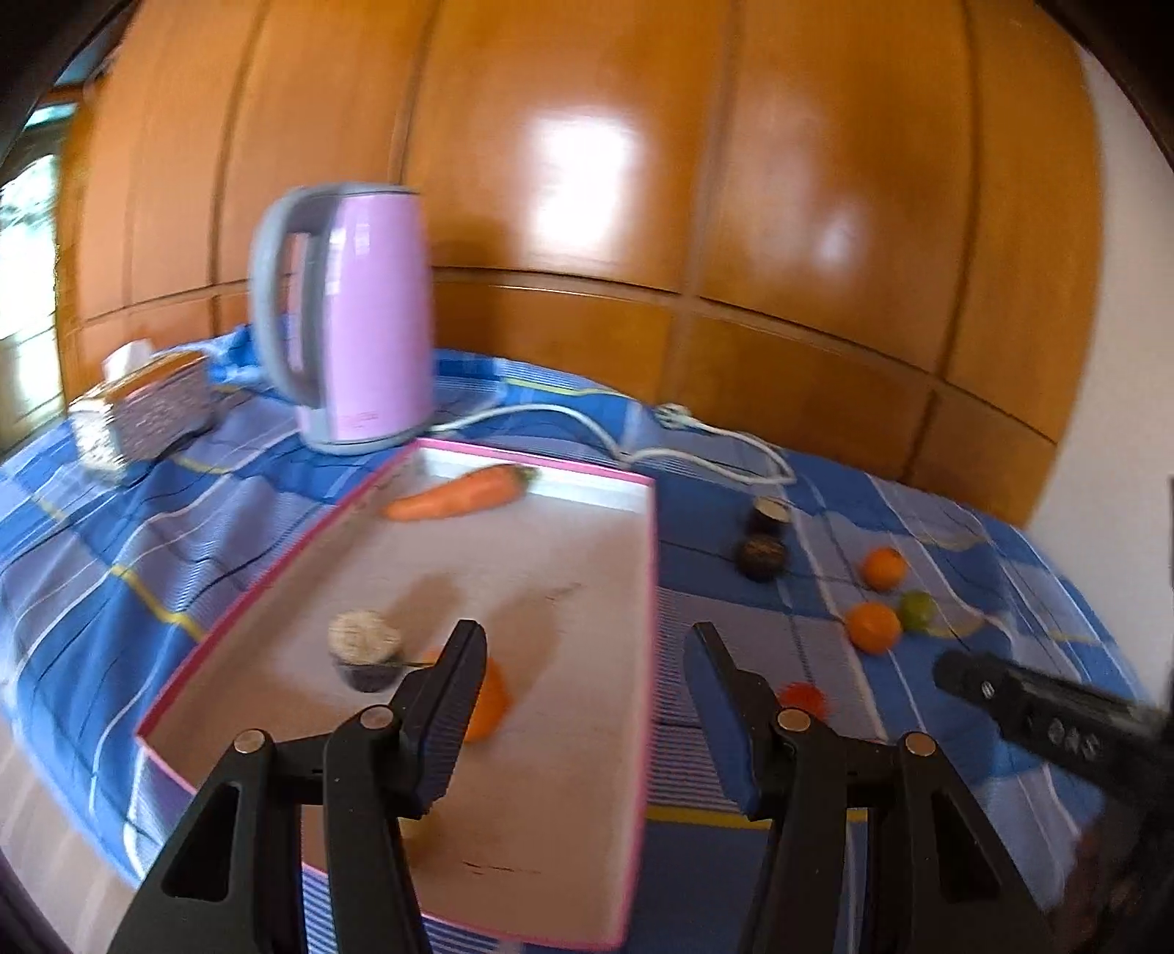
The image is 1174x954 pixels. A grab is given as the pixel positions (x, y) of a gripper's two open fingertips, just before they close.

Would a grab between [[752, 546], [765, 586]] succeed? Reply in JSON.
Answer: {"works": true}

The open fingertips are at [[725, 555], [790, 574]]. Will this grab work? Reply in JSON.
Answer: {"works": true}

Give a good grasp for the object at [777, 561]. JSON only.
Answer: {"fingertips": [[718, 558], [795, 570]]}

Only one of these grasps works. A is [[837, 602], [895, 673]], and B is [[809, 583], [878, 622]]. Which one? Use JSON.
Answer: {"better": "A", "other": "misses"}

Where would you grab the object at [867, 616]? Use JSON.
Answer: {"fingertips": [[824, 621], [909, 652]]}

